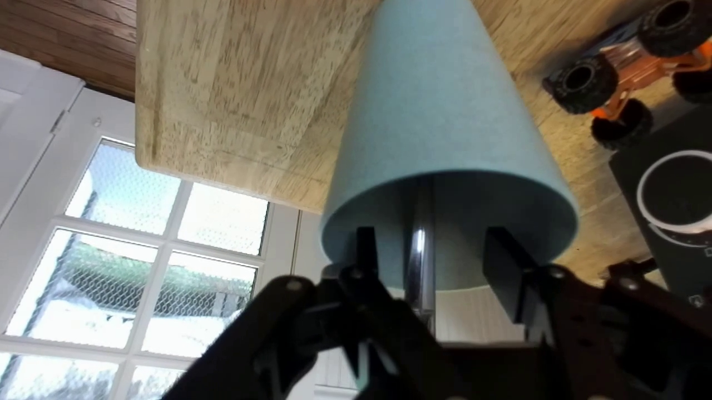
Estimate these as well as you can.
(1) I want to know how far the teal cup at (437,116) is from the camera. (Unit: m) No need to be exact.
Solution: 0.12 metres
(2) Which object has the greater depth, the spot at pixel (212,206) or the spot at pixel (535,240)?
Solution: the spot at pixel (212,206)
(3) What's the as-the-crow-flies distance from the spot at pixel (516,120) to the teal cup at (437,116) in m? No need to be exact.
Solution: 0.03 metres
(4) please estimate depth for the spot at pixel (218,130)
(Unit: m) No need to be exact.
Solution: 0.29 metres
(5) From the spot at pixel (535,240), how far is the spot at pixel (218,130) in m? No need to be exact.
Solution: 0.22 metres
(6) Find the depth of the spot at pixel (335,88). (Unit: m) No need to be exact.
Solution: 0.26 metres
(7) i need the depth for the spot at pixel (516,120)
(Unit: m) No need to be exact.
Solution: 0.13 metres
